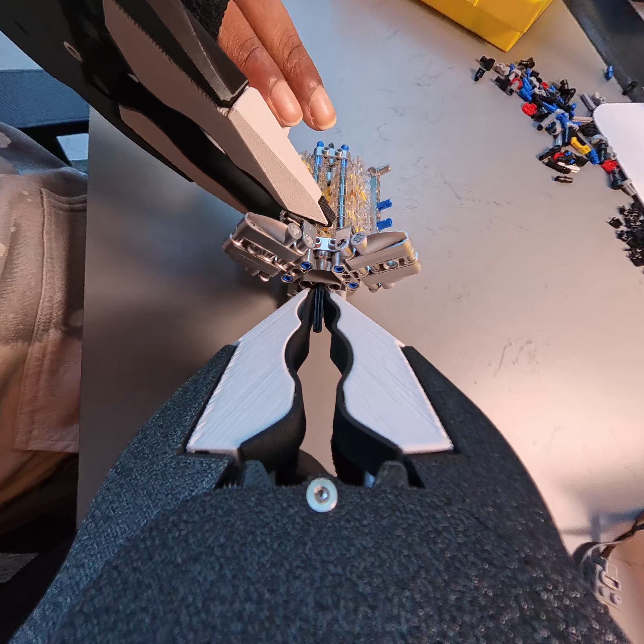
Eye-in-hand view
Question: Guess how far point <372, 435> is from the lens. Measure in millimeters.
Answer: 67 millimeters

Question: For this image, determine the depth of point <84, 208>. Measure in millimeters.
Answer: 212 millimeters

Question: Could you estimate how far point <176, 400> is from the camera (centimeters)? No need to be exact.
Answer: 8 centimeters

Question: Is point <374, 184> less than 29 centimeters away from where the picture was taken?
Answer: yep

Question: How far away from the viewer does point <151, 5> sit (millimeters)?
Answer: 76 millimeters

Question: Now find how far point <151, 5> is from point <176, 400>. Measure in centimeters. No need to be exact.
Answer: 11 centimeters

